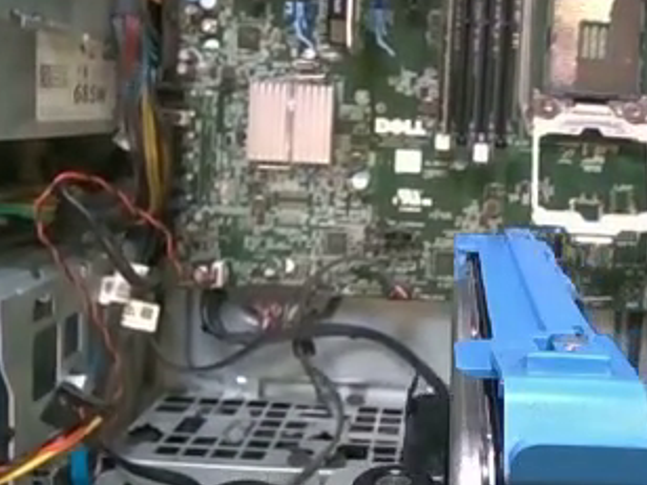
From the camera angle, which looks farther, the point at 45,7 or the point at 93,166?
the point at 93,166

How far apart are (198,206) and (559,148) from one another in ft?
0.647

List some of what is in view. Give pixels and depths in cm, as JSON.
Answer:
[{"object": "motherboard", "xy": [477, 22], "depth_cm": 41.9}]

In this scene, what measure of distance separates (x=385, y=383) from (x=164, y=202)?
159 millimetres

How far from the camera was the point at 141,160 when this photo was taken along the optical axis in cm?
39.3

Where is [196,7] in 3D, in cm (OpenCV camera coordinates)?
(-6.5, -12.3, 43.4)

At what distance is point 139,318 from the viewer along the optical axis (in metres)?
0.430

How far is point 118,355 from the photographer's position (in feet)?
1.387

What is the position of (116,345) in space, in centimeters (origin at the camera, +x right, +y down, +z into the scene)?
(-9.7, 4.8, 42.2)

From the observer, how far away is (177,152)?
0.455 m

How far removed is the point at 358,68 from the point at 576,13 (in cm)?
12.0

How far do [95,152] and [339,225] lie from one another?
0.134m

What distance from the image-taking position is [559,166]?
427 mm

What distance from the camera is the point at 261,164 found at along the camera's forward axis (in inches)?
17.71

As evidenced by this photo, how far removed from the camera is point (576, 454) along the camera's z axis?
0.089 metres

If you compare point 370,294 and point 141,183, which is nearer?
point 141,183

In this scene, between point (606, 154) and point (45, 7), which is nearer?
point (45, 7)

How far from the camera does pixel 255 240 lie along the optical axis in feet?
1.504
